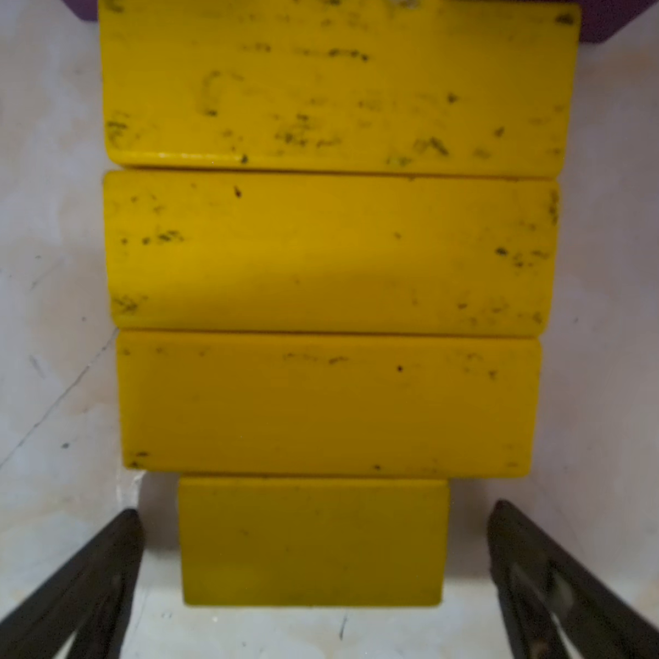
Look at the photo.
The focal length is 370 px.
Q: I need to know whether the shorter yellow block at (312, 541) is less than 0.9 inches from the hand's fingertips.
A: Yes.
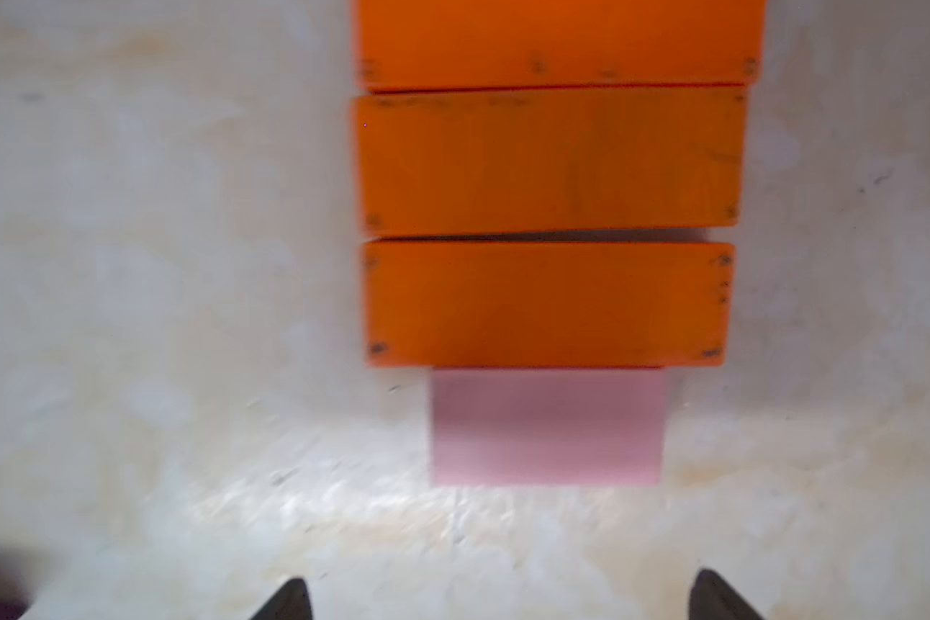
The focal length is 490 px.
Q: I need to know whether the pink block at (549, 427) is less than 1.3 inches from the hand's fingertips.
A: No.
